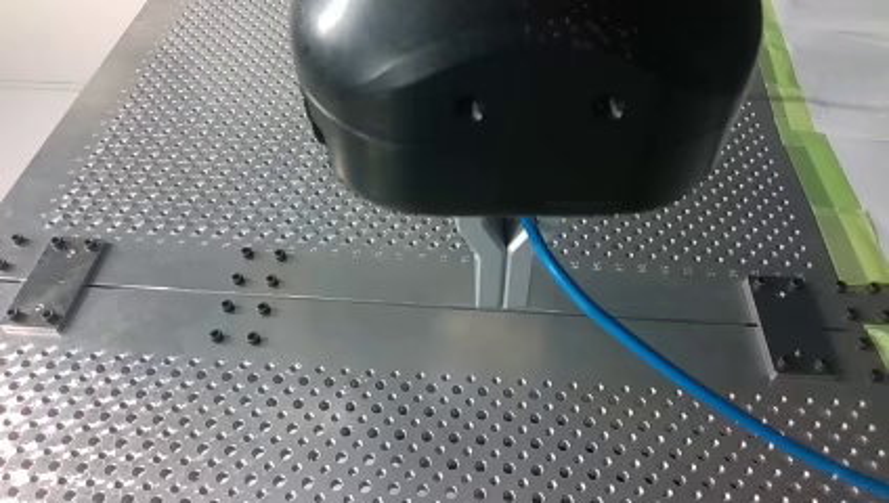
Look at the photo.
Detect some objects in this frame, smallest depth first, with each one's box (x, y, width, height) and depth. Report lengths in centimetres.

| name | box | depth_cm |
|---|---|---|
| metal joining plate | [0, 237, 109, 98] | 53.8 |
| green tape | [761, 0, 128, 285] | 60.2 |

